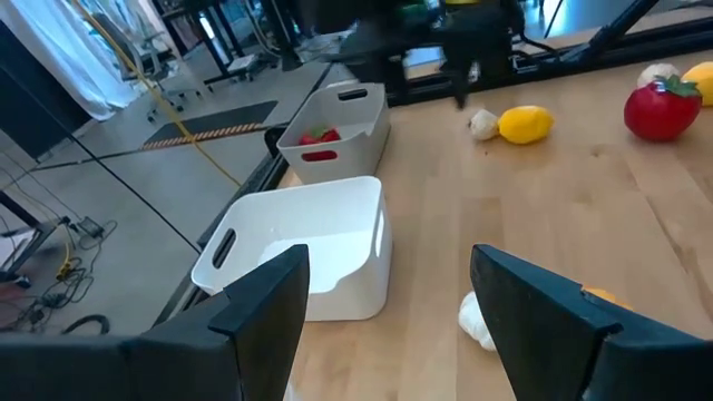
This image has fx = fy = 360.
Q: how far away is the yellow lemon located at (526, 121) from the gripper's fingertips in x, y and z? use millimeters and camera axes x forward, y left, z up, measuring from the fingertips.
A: (358, -207, 126)
